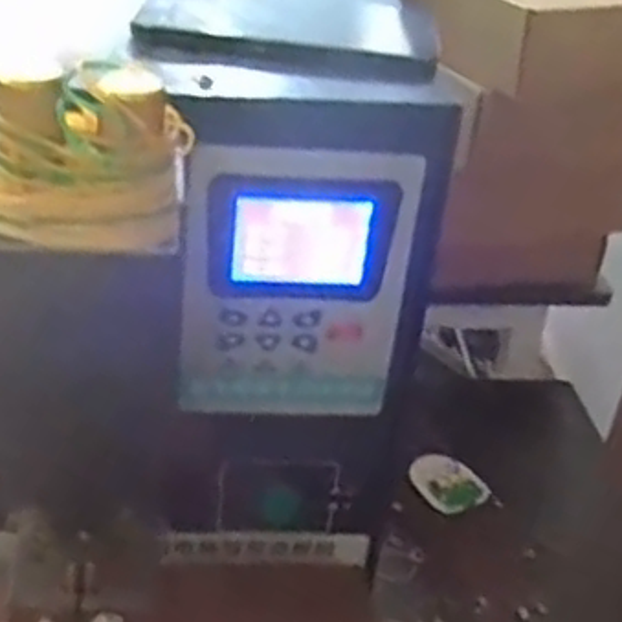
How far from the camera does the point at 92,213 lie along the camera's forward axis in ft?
1.156

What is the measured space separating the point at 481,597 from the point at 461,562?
3.3 centimetres

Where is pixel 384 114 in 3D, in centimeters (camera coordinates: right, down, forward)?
(3.3, -8.7, 47.6)

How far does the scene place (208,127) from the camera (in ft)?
1.522

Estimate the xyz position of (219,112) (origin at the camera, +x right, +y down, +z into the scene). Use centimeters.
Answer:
(-4.0, -8.6, 46.2)

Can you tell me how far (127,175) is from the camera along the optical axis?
1.142 feet

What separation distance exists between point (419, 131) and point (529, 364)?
560mm

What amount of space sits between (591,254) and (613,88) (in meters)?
0.176

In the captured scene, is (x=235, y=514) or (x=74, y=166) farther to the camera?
(x=235, y=514)

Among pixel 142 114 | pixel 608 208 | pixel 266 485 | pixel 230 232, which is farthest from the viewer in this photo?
pixel 608 208

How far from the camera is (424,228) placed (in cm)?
50.9

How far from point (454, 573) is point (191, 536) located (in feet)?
0.749

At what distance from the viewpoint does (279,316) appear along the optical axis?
52.8 cm

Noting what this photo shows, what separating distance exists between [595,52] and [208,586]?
491mm

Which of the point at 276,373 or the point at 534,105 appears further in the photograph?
the point at 534,105

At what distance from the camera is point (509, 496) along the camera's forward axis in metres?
0.819

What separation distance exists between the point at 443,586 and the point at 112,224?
469 millimetres

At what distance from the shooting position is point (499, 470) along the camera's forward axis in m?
0.840

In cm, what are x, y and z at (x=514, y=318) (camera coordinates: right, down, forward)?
(18.7, 0.7, 99.2)

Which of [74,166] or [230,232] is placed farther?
[230,232]

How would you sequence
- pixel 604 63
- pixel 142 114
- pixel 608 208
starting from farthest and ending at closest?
pixel 608 208 → pixel 604 63 → pixel 142 114

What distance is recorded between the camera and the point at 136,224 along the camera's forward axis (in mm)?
359

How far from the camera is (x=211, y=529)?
59.5 cm
